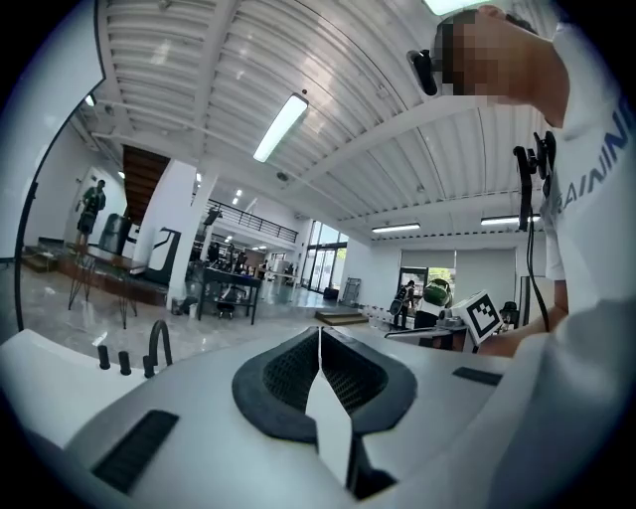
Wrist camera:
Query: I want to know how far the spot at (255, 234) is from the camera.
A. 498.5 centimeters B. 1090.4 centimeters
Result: A
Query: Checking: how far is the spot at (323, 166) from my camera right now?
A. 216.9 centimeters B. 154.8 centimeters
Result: A
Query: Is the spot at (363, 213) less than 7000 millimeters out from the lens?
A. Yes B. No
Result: A
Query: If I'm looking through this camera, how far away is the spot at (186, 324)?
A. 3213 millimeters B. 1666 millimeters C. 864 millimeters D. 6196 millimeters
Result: B
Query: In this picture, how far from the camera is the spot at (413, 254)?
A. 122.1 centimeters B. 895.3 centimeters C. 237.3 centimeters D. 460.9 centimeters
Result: D
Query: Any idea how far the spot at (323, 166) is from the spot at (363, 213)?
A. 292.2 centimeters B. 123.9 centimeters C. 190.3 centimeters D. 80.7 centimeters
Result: C
